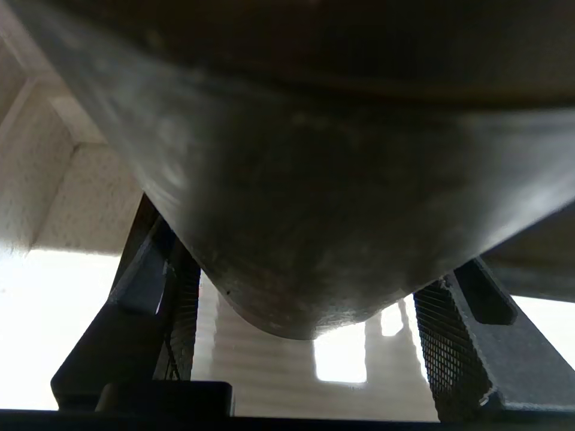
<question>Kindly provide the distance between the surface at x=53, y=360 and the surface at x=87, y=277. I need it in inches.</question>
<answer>Approximately 1.8 in</answer>
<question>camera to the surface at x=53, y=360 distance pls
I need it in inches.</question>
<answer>Approximately 7.4 in</answer>
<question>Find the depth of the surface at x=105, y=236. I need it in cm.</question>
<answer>Approximately 22.6 cm</answer>
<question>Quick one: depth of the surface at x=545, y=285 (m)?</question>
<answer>Approximately 0.145 m</answer>
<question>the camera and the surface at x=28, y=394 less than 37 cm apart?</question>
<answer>Yes</answer>
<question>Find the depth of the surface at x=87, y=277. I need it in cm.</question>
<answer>Approximately 21.3 cm</answer>
